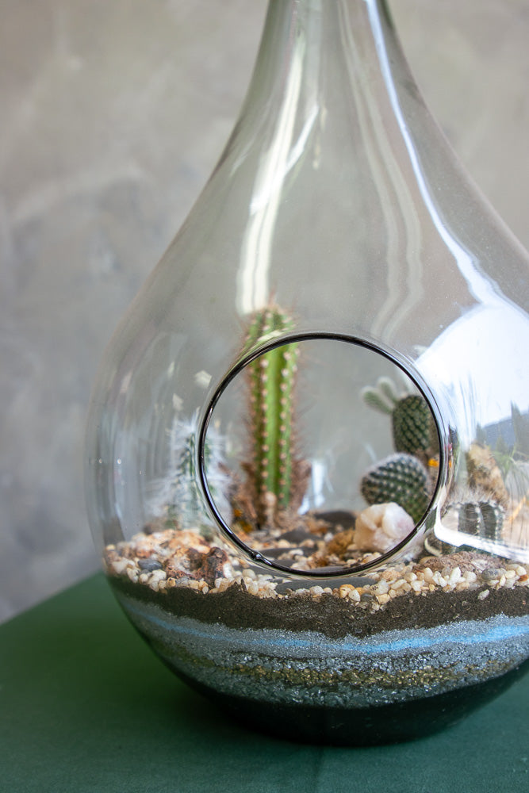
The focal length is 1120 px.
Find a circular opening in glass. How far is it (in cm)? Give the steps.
Pixel: (320, 455)
Edges: (270, 343), (370, 567)
Size in pixels = sqrt((370 - 270)**2 + (567 - 343)**2) = 245 px
True size ~ 8.8 cm
Depth = focal length * true size / size in pixels = 1120 * 8.8 / 245 = 40.2 cm
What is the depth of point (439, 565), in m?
0.296
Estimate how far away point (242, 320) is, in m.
0.313
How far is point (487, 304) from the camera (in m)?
0.308
